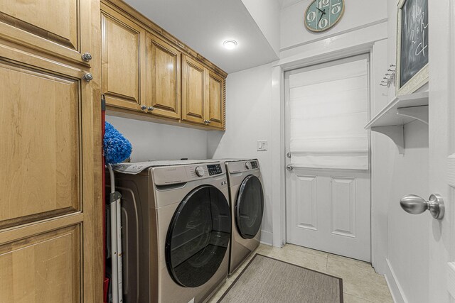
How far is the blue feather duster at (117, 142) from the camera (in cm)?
101.8
